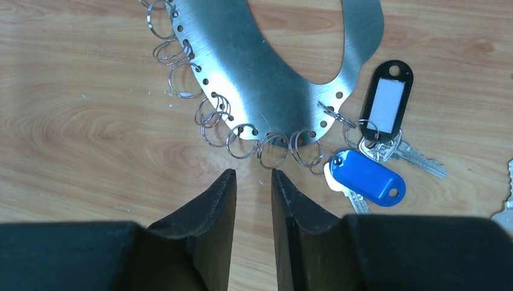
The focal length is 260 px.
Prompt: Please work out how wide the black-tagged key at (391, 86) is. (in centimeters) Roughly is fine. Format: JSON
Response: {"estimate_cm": 2}

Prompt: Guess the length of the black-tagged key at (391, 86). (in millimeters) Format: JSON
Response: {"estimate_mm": 48}

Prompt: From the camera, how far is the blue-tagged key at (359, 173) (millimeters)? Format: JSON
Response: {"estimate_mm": 157}

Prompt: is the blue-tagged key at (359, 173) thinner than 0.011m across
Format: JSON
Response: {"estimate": false}

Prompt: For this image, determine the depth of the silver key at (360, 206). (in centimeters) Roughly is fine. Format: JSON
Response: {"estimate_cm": 16}

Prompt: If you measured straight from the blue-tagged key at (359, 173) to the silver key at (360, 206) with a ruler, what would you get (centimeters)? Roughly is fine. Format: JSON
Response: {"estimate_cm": 2}

